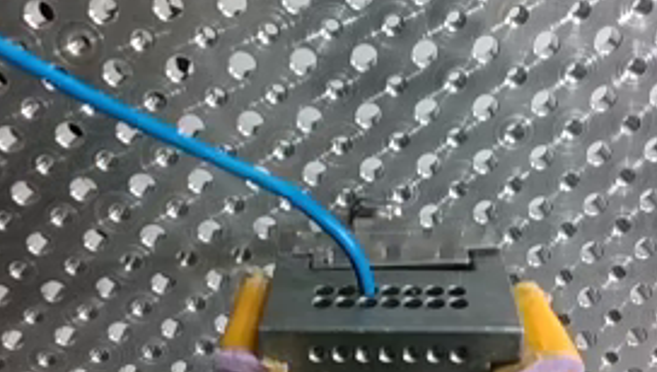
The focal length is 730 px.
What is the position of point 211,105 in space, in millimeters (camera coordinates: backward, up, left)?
(-246, 27, 39)

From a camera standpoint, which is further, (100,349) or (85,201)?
(100,349)

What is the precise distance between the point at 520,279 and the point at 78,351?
17.0 cm

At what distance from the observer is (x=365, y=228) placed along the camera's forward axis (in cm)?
25.2

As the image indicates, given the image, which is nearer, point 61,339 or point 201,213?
point 201,213

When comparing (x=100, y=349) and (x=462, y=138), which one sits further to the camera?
(x=100, y=349)

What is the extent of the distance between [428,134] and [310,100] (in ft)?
0.14

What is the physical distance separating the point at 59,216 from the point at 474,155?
0.15 m

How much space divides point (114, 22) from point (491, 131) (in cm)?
12.8

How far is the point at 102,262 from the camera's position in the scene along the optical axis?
0.27 m

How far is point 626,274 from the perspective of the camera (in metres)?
0.27

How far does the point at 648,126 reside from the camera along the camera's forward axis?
0.810ft

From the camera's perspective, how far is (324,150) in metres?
0.25

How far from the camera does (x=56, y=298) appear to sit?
0.28 meters

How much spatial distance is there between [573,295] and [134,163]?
0.17 meters

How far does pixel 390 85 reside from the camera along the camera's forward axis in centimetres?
24.4

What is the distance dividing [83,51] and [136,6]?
23 mm

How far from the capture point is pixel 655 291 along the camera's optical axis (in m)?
0.28

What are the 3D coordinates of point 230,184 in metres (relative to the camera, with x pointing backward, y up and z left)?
(-0.256, 0.000, 0.034)

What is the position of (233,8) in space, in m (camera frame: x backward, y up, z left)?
(-0.232, 0.056, 0.030)

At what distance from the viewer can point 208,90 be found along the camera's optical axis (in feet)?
0.80
